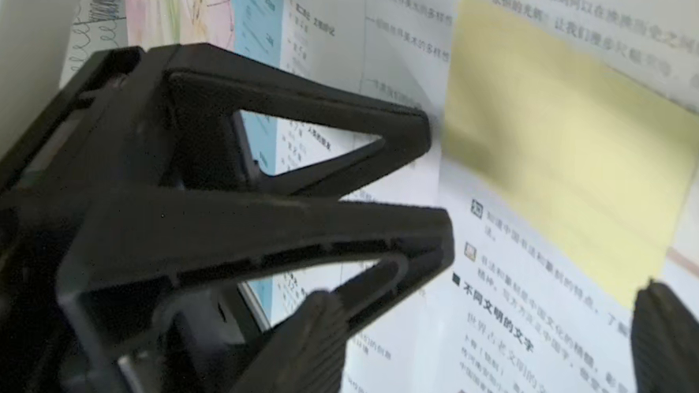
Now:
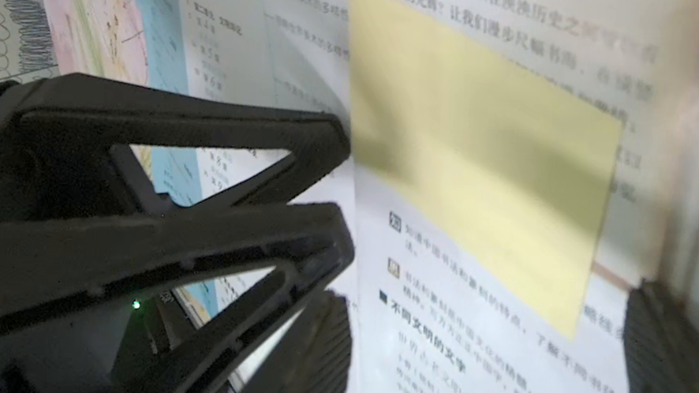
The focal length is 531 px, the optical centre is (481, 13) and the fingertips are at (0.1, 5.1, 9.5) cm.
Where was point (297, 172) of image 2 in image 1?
[386, 156]
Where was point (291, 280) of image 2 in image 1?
[402, 274]
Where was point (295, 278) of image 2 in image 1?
[405, 273]
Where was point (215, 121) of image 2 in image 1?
[327, 103]
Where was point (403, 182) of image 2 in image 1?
[489, 172]
